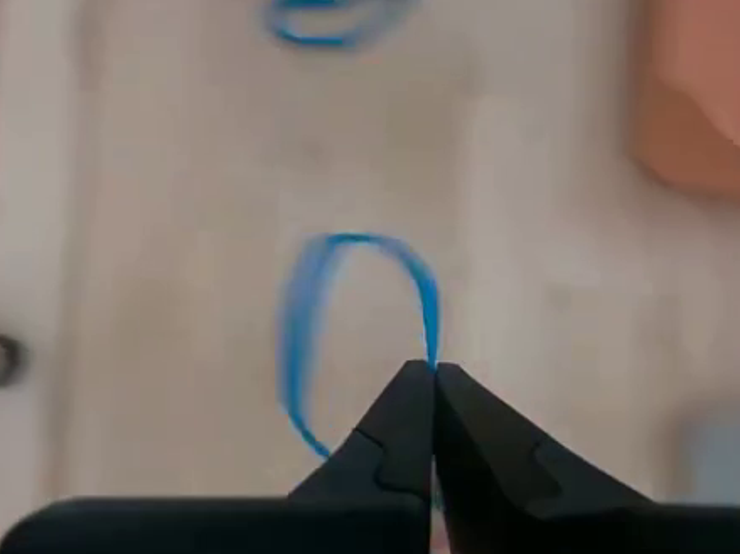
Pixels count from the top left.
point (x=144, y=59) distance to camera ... 27.8 centimetres
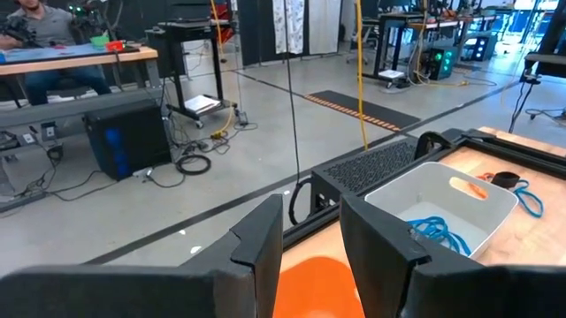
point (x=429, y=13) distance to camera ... 418.7 centimetres
